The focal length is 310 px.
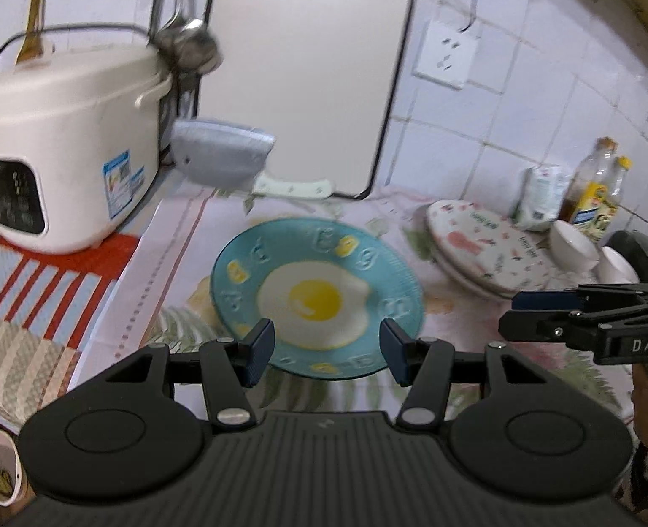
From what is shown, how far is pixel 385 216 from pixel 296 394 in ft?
0.994

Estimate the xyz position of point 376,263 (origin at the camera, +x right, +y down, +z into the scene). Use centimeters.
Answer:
(5.8, 0.0, 34.6)

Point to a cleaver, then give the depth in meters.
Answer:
[223, 152], 0.412 meters

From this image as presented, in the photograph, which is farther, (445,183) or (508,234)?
(445,183)

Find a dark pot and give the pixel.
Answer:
(633,253)

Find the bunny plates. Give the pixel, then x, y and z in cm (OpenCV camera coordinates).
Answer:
(485, 253), at (23.3, -1.3, 41.3)

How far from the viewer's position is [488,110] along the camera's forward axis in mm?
431

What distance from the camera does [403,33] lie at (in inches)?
13.23

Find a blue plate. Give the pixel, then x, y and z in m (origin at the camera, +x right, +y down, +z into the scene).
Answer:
(316, 295), at (-0.007, 0.032, 0.312)

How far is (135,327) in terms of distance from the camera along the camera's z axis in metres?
0.244

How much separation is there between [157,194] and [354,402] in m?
0.365

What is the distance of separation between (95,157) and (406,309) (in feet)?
1.120

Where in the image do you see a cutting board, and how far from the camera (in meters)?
[303,84], 0.377 meters

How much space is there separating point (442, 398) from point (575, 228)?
63.9 cm

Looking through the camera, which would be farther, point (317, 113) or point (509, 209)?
point (509, 209)

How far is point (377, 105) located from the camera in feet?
1.300

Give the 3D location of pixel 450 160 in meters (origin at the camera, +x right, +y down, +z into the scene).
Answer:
(0.222, -0.178, 0.499)

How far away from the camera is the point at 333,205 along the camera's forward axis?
17.30 inches

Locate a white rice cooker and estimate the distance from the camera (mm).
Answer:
(67, 160), 207 mm

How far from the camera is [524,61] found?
36.2 centimetres

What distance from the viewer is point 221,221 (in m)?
0.371

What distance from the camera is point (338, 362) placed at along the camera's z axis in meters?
0.256

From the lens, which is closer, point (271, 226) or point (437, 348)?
point (437, 348)
